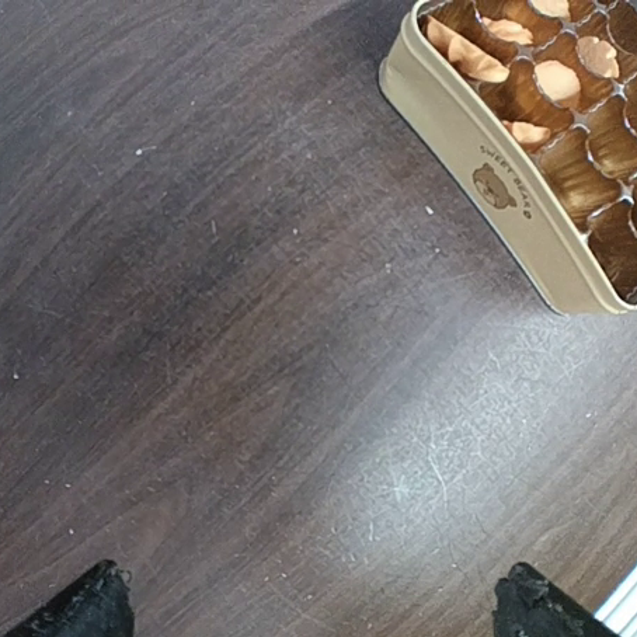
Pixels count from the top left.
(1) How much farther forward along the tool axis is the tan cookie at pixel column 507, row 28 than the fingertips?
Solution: Looks like 0.183 metres.
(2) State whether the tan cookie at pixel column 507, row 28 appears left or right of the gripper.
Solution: Right, no doubt.
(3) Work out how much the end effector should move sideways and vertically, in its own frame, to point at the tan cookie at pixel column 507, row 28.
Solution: The gripper should go 0.101 metres to the right and 0.161 metres up.
